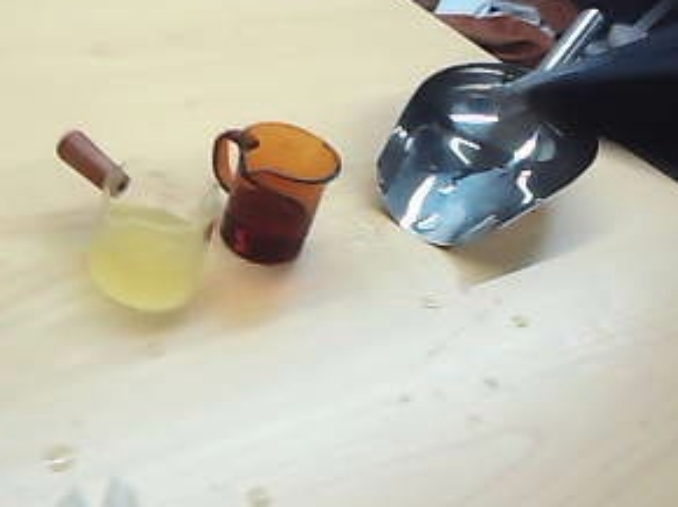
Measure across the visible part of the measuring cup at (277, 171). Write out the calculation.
Physical size ~ 8.0 cm
Opposite edges: (277, 122), (277, 262)
Apparent size = 262 - 122 = 140 px
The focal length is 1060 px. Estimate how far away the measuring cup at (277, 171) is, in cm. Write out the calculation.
Depth = focal length * physical size / apparent size = 1060 * 8.0 / 140 = 60.6 cm
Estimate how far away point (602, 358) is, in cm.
59.5
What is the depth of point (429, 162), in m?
0.68
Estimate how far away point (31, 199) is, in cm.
60.3
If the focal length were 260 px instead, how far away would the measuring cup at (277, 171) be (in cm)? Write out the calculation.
Depth = focal length * physical size / apparent size = 260 * 8.0 / 140 = 14.9 cm
